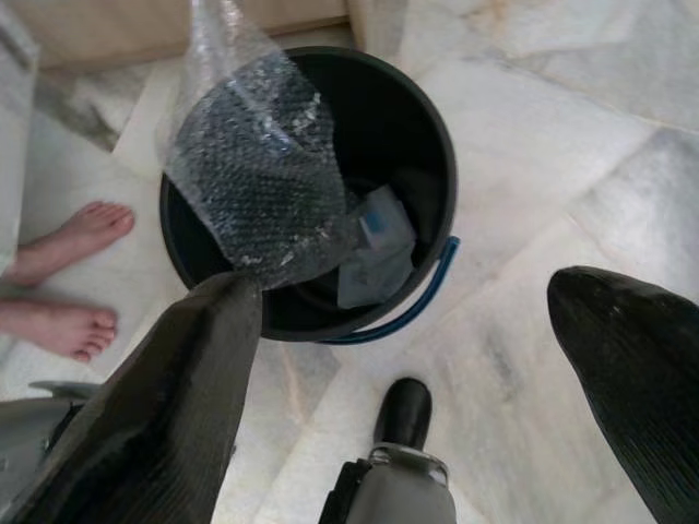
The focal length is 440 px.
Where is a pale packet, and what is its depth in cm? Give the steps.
Pixel: (371, 250)
Endpoints: (362, 305), (399, 201)
Size in the image = √((399 - 362)² + (305 - 201)²) = 110 px
Real size ≈ 15.9 cm
Depth = focal length · real size / size in the image = 440 · 15.9 / 110 = 63.6 cm
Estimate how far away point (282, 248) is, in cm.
51.9
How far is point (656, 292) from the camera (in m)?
0.074
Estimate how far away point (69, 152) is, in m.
0.804
